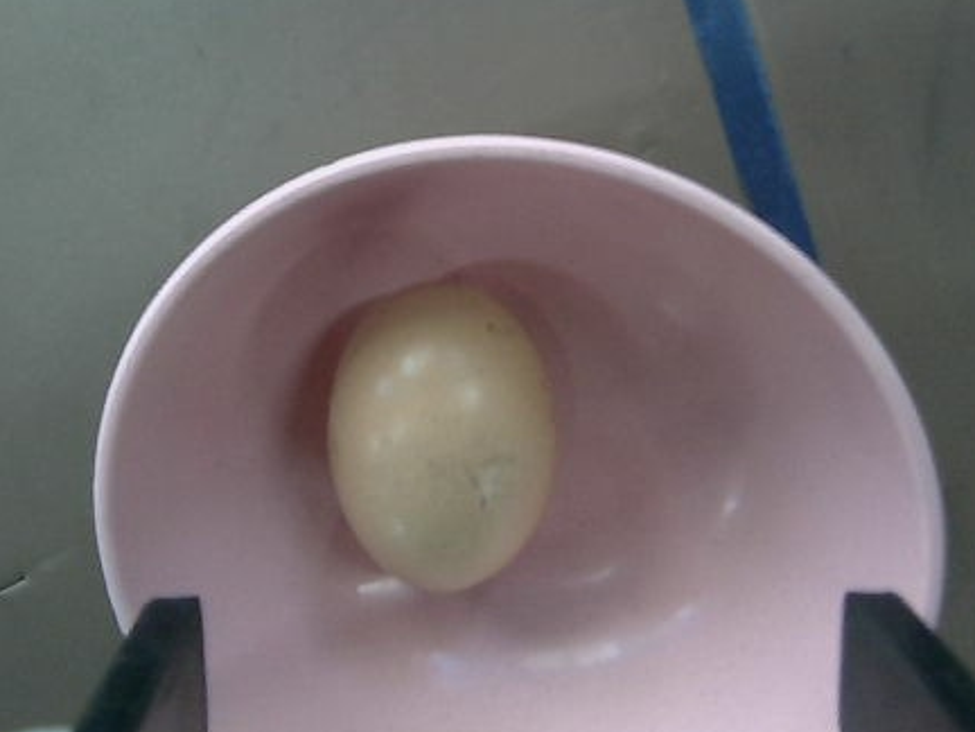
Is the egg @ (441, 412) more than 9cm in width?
nope
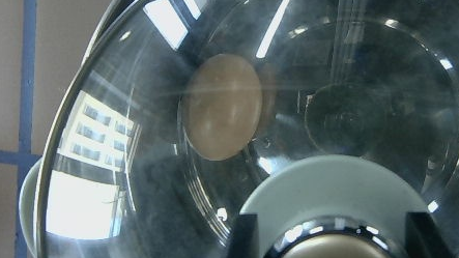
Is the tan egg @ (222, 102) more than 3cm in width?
yep
